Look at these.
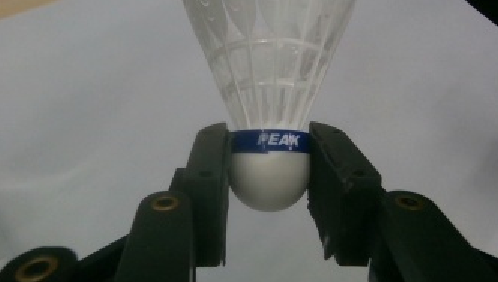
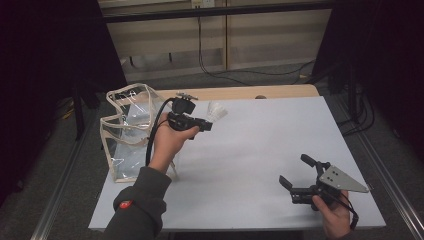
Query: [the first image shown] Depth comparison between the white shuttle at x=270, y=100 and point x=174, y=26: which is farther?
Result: Point x=174, y=26
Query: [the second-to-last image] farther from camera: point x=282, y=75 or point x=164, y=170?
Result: Point x=164, y=170
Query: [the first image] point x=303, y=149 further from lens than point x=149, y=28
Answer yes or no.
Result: No
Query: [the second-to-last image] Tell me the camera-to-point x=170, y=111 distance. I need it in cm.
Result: Approx. 27.1 cm
